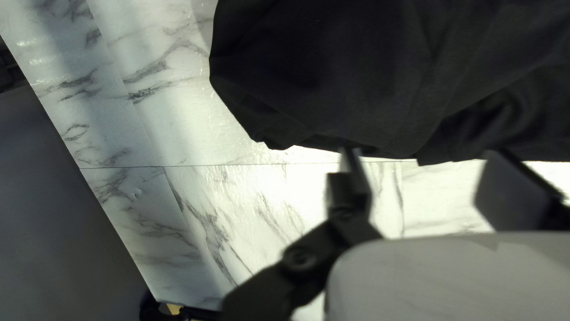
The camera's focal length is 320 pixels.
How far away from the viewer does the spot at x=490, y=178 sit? 14.0 centimeters
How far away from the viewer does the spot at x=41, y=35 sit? 37.8 centimeters
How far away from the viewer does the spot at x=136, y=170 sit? 45.2 centimeters
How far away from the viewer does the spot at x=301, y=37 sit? 25.3 centimeters
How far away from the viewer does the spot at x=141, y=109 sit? 39.2 centimeters
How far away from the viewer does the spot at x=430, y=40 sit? 22.3 centimeters
